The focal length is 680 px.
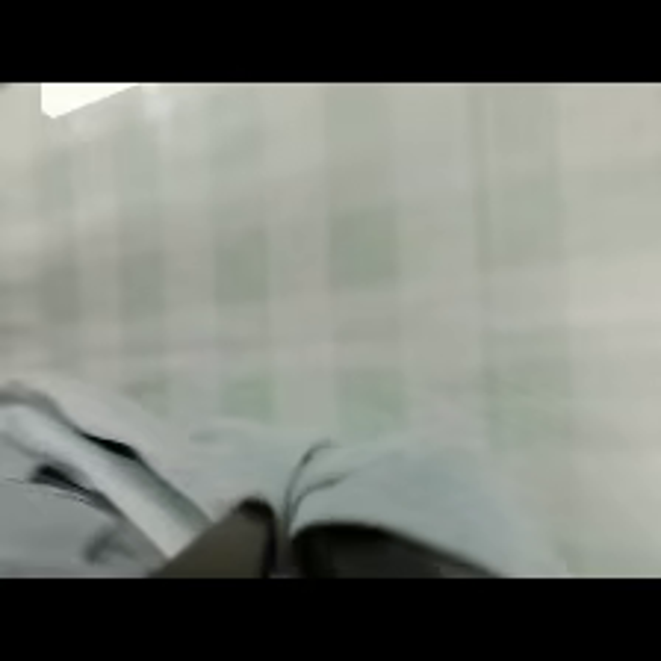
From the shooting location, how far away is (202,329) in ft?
1.380

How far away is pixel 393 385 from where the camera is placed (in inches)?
13.79

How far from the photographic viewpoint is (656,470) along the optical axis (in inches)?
11.20

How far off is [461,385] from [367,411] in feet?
0.175

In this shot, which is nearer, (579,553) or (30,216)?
(579,553)

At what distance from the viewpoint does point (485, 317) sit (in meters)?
0.324

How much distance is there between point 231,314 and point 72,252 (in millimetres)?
151

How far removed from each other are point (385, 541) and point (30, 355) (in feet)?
1.388

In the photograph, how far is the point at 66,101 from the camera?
48.9 cm

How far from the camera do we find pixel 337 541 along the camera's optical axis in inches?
5.88

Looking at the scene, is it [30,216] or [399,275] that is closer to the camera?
[399,275]

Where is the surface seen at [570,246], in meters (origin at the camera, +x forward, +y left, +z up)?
(0.303, -0.127, 0.054)

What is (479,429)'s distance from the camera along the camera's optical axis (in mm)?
325

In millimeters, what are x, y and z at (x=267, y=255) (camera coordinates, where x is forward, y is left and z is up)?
(393, 12, 65)

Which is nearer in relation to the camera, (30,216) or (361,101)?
(361,101)

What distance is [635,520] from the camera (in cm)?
28.8

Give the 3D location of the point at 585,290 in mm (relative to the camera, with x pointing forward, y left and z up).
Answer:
(299, -132, 34)

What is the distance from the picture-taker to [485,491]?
12.67 inches

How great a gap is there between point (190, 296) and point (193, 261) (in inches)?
0.87

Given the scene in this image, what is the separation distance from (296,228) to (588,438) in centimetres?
18.7

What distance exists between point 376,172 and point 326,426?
0.138 meters
